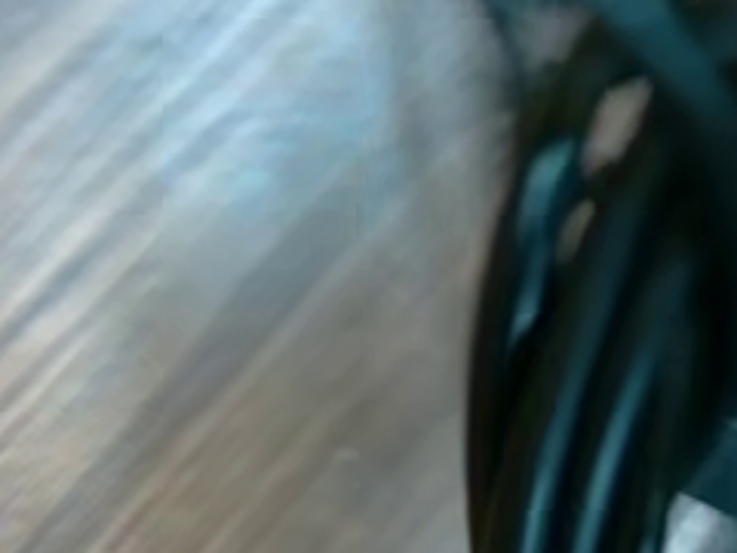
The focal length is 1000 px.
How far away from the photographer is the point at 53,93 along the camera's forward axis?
24.7cm

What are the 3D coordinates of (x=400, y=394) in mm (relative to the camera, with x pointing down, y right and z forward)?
(30, 9, 250)

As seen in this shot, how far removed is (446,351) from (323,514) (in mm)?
51

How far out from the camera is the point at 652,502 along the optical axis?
0.08 metres

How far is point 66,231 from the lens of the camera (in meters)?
0.25

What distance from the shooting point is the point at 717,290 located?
3.44 inches

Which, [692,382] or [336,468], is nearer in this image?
[692,382]

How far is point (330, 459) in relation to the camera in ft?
0.82

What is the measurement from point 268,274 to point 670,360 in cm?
17.0

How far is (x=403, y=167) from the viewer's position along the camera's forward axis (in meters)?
0.25

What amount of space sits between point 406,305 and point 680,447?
0.538ft

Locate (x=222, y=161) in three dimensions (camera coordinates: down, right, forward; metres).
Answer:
(-0.026, -0.033, 0.248)

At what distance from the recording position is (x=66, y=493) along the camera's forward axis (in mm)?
249

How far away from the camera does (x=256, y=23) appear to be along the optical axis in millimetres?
248

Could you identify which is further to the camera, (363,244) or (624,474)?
(363,244)

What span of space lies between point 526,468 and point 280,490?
0.562ft

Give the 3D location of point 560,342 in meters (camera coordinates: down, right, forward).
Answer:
(0.006, 0.017, 0.088)

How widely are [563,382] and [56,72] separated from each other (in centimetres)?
19.0

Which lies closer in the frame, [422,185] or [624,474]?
[624,474]

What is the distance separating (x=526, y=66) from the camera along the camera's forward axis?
24.9cm

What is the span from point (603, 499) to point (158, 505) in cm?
18.5
